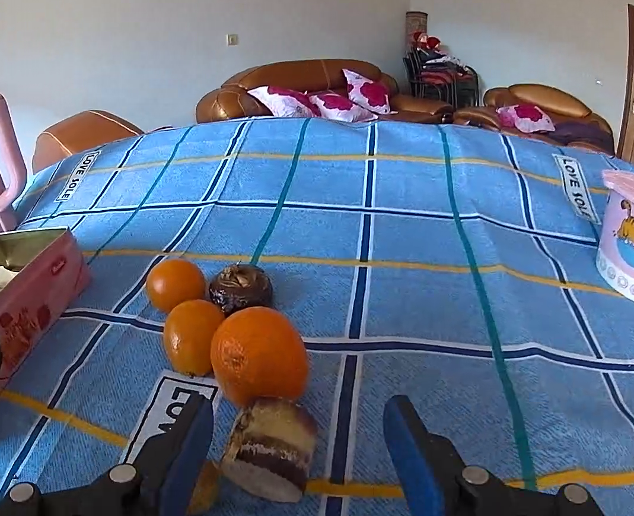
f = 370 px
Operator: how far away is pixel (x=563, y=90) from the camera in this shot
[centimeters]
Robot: 283.5
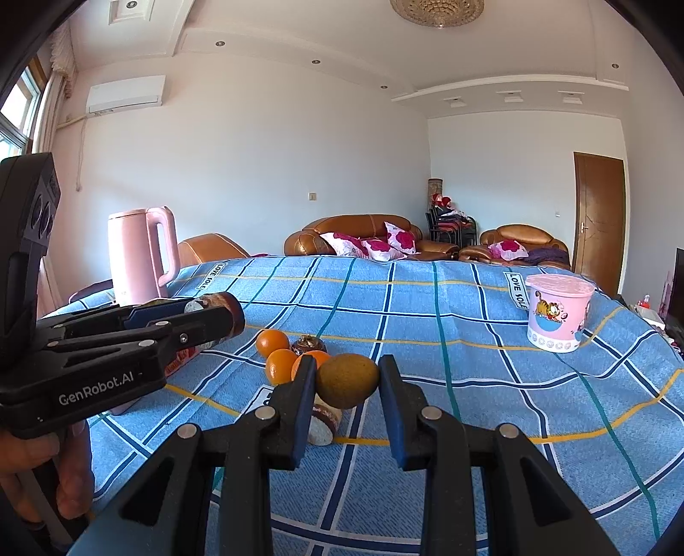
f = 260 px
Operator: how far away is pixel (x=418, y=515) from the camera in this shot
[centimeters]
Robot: 10.5
